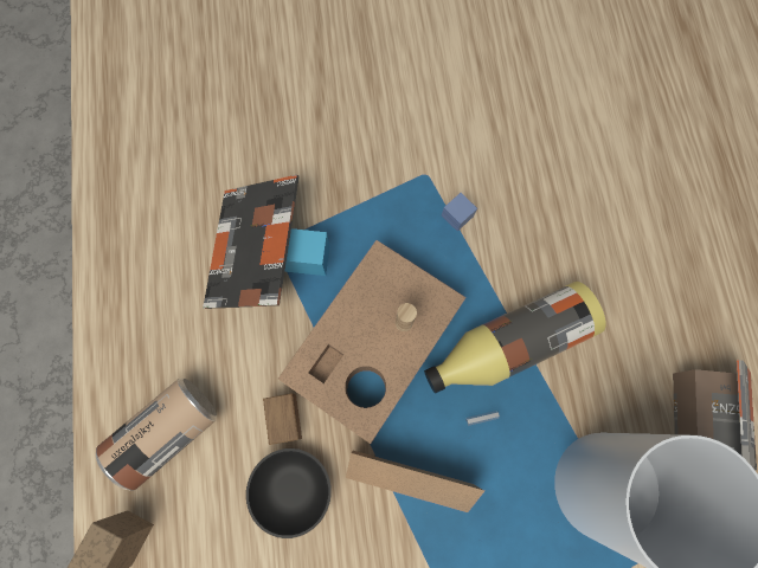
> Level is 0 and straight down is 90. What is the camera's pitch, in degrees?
76°.
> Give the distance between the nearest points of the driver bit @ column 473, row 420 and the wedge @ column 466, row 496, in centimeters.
6.4 centimetres.
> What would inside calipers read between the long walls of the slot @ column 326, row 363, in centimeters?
2.2 centimetres.
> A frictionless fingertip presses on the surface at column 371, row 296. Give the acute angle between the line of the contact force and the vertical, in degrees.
0°.
